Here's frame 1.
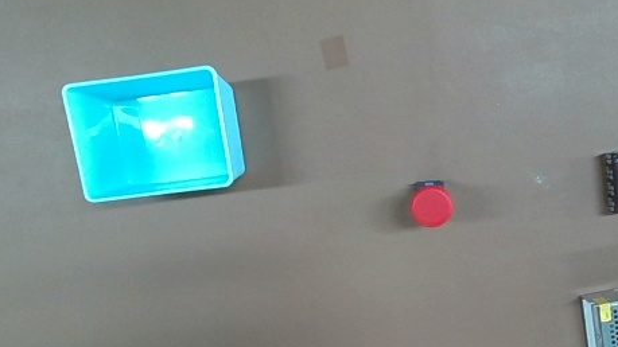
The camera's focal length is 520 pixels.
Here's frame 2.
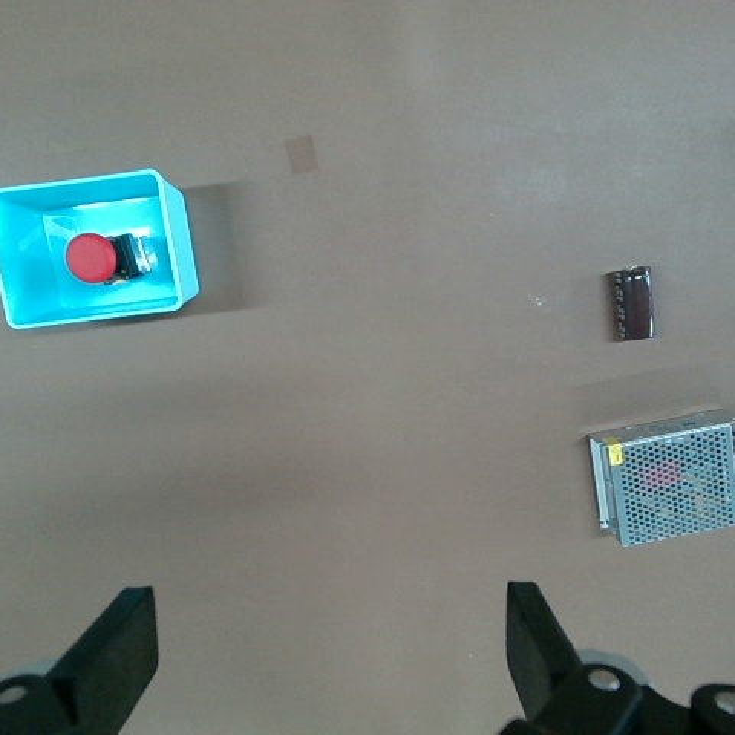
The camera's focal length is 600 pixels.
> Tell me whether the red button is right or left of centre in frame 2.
left
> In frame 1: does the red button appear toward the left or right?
right
